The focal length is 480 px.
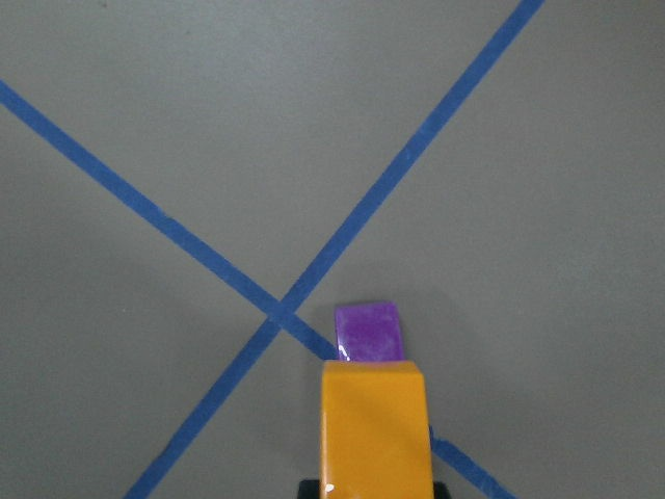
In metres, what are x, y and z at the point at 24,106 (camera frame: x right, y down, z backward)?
(-0.173, -0.079, -0.268)

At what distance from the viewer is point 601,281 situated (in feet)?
0.820

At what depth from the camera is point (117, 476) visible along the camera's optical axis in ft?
0.842

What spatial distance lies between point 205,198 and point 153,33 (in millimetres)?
97

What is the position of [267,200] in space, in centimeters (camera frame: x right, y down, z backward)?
(-3.6, -2.6, -26.0)

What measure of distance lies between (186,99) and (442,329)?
186 millimetres

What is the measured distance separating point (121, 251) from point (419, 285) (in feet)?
0.533

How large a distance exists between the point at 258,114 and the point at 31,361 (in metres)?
0.183

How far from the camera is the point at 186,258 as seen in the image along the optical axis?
0.855 feet

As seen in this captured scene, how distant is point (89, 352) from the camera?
0.854 ft

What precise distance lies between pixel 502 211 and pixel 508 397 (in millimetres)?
97

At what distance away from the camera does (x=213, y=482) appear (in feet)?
0.835

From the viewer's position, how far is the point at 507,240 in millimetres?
253

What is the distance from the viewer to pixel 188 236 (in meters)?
0.261

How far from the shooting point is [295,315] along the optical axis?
256 millimetres

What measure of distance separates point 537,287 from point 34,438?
0.923 ft

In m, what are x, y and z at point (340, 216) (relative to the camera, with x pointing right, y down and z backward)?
(0.003, -0.017, -0.258)

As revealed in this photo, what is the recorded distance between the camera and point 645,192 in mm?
251
